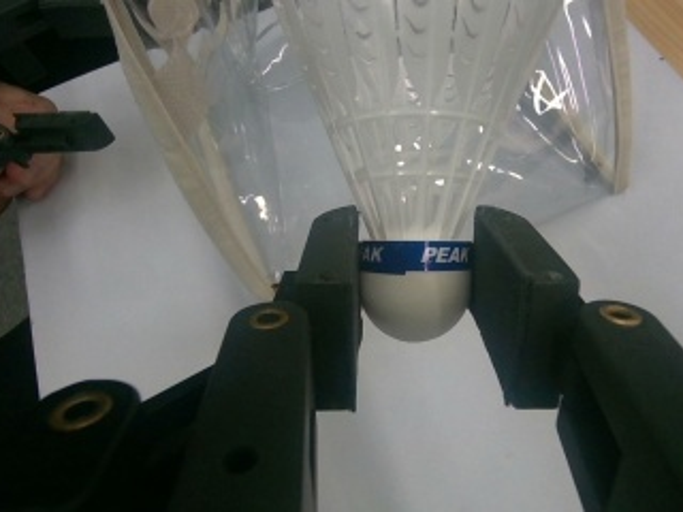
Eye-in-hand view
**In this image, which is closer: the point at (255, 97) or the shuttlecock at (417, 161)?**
Between the point at (255, 97) and the shuttlecock at (417, 161), the lens is nearest to the shuttlecock at (417, 161).

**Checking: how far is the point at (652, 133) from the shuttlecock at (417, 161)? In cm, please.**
The point at (652, 133) and the shuttlecock at (417, 161) sit about 31.6 cm from each other.

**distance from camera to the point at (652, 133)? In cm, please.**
Seen from the camera, the point at (652, 133) lies at a depth of 30.8 cm.

